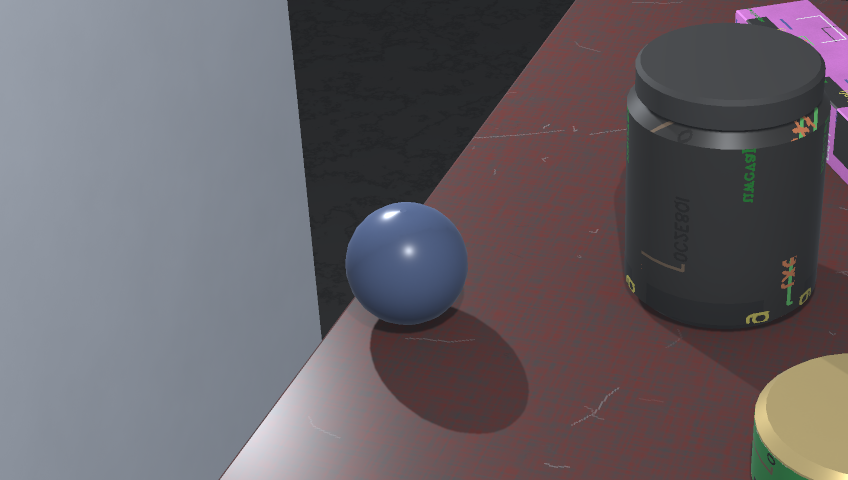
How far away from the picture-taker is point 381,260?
71.9cm

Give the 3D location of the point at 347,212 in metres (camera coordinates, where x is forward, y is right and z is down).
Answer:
(2.398, -0.110, -0.040)

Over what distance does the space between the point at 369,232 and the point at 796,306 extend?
19.2 centimetres

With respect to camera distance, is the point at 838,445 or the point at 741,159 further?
the point at 741,159

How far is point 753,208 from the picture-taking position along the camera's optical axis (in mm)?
697

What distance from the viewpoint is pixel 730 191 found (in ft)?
2.274

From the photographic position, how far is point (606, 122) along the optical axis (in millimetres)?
909

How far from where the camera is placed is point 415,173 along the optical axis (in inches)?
97.87

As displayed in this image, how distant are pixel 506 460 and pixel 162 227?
18.28 inches

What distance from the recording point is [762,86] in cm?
68.6

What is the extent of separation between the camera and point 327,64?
2.825 meters

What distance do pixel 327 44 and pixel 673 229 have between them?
2224mm

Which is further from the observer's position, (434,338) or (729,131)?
(434,338)

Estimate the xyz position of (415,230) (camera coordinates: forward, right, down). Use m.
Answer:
(0.722, -0.004, -0.004)

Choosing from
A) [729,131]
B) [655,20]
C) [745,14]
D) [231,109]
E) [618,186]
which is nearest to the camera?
[729,131]

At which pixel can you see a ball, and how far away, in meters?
(406, 263), 0.717 meters

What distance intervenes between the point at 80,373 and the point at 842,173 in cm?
46.5

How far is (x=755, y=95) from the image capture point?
67.9 cm
